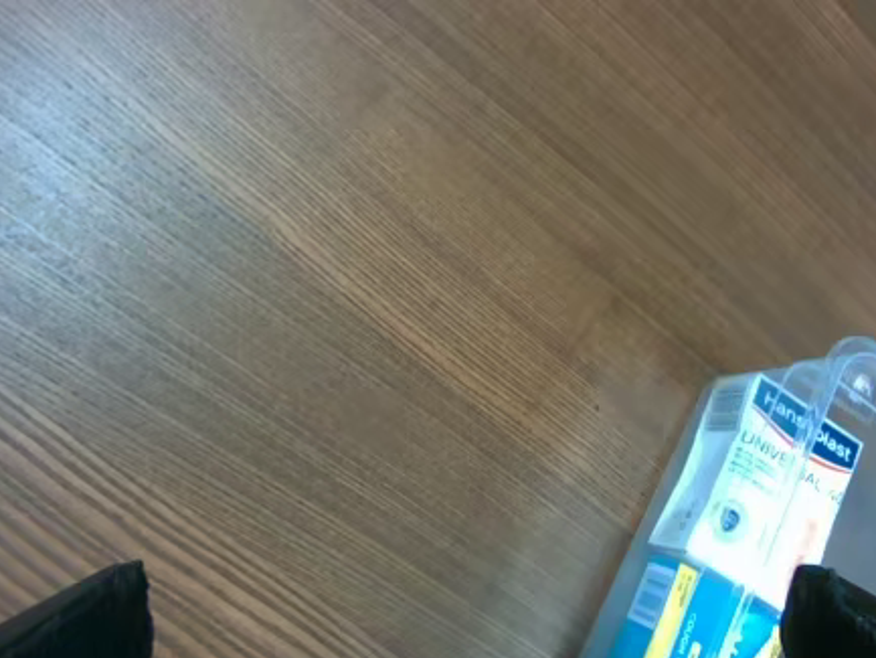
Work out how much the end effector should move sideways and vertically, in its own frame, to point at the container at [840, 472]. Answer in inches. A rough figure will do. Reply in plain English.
Shift 8 inches right and 5 inches down.
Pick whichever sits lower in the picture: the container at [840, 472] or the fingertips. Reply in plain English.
In the picture, the fingertips appear lower than the container at [840, 472].
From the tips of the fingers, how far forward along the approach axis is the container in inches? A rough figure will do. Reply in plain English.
9 inches in the pointing direction.
